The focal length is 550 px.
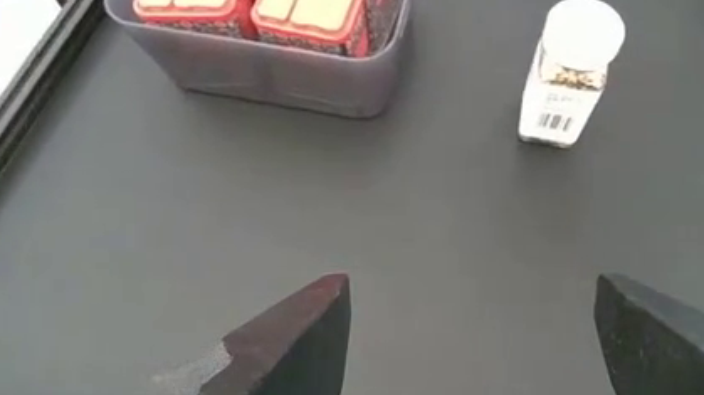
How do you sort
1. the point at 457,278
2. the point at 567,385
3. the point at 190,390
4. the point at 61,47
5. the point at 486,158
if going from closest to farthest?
1. the point at 190,390
2. the point at 567,385
3. the point at 457,278
4. the point at 486,158
5. the point at 61,47

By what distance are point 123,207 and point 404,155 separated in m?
0.20

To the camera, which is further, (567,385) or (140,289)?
(140,289)

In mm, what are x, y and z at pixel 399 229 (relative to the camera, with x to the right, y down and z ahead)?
(34, 22, 379)

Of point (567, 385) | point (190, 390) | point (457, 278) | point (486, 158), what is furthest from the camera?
point (486, 158)

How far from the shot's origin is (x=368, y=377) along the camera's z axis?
341 millimetres

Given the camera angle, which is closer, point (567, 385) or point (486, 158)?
point (567, 385)

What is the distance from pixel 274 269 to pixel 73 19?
0.878ft

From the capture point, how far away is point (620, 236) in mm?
359

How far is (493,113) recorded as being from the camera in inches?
16.10

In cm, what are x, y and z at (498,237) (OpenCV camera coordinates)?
(10.2, 2.8, 36.9)

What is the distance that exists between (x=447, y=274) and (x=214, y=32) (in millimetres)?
224

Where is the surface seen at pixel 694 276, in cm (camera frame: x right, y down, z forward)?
(23.2, 5.3, 34.2)

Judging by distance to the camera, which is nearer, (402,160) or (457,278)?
(457,278)

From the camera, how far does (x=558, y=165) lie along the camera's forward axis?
0.39 m

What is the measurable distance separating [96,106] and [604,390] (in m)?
0.42

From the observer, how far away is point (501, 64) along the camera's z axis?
0.43 metres

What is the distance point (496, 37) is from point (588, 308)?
228 mm

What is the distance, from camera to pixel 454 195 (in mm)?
385

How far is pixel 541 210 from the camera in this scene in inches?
14.69

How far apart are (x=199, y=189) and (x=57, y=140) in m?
0.12

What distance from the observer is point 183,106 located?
0.44m

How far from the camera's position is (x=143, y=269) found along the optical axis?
15.23 inches
